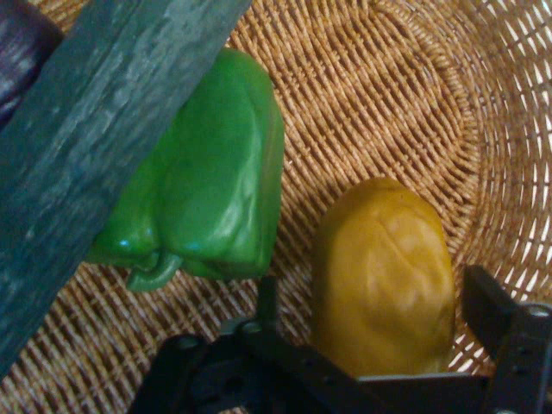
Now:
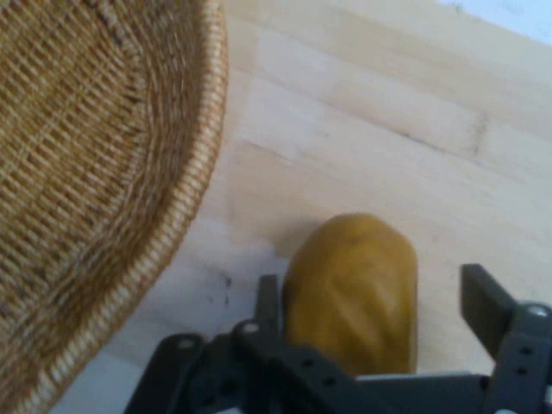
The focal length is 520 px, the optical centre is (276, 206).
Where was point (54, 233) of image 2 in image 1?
hidden
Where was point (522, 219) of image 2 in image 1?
out of view
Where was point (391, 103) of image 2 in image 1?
out of view
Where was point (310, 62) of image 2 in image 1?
out of view
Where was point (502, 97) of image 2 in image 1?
out of view
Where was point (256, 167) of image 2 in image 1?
out of view
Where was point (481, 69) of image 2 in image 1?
out of view
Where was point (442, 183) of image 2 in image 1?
out of view
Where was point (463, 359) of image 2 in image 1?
out of view
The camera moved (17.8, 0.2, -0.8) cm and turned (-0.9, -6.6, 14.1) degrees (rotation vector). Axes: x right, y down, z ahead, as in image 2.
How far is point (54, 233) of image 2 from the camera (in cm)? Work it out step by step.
In image 1: hidden, so can't triangulate
Depth ≈ 23.6 cm
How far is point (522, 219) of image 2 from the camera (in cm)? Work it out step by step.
In image 1: out of view, so can't triangulate
Depth ≈ 24.2 cm
